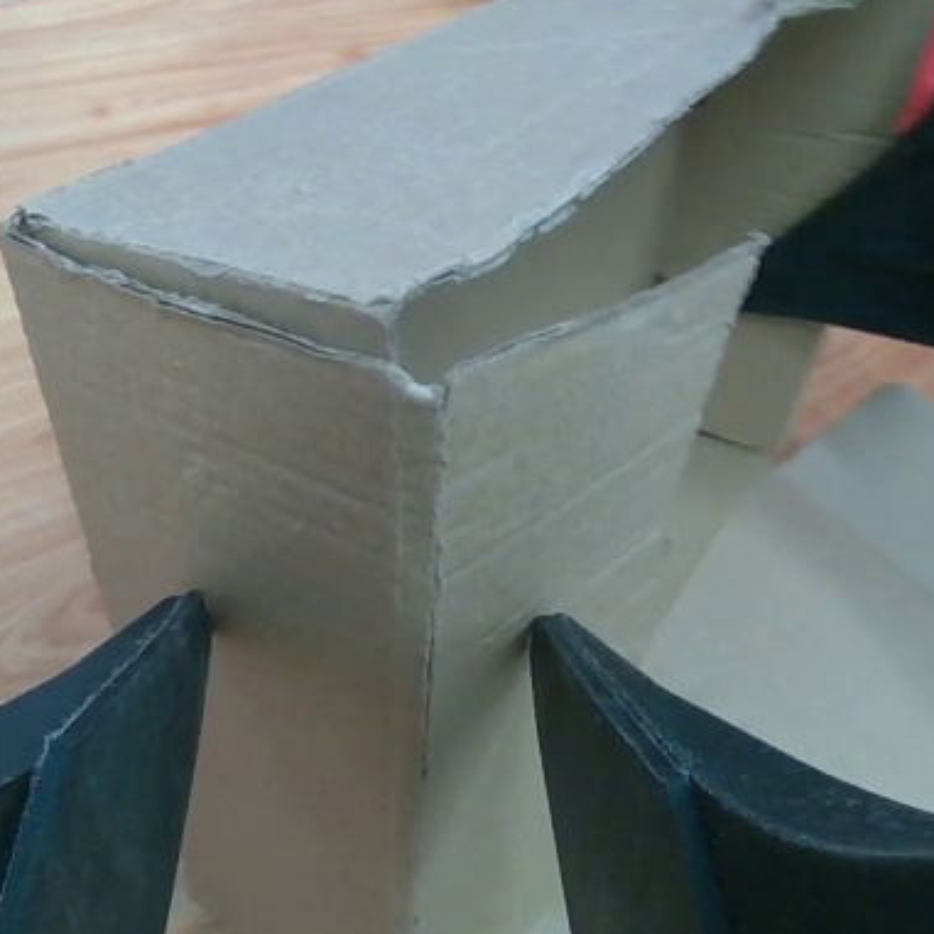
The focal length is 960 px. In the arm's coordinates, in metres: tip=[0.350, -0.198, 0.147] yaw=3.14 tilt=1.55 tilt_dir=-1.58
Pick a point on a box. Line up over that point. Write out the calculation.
Box: at (381, 346)
Where the gripper would land: (365, 628)
Offset right in the image ≈ -0.010 m
Offset up in the image ≈ -0.002 m
Image right, in the arm's axes = (cos(yaw), sin(yaw)) = (cos(3.14), sin(3.14)) = (-1.000, 0.002)
Image up, in the arm's axes = (-sin(yaw), cos(yaw)) = (-0.002, -1.000)
Move = offset right × image right + offset up × image up = -0.010 × (-1.000, 0.002) + (-0.002) × (-0.002, -1.000) = (0.010, 0.002) m
Goal = tip + move = (0.350, -0.198) + (0.010, 0.002) = (0.360, -0.196) m
Length of the move = √(0.010² + 0.002²) = 0.010 m
Lined up before the move (within 0.02 m)? 0.010 < 0.02, so yes
